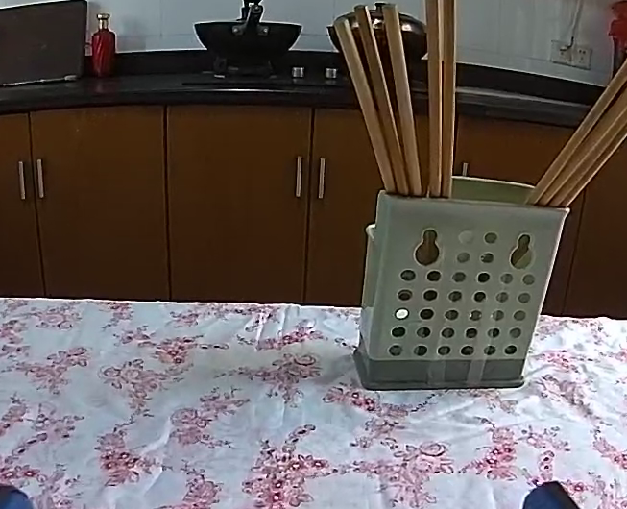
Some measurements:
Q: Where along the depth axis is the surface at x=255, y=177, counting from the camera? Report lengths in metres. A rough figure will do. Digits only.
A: 1.5
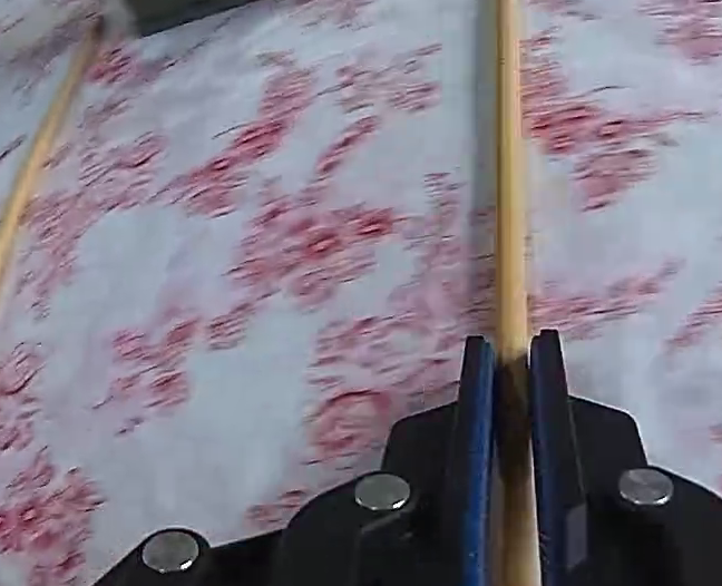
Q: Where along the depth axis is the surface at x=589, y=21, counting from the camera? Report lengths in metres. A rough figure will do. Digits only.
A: 0.2
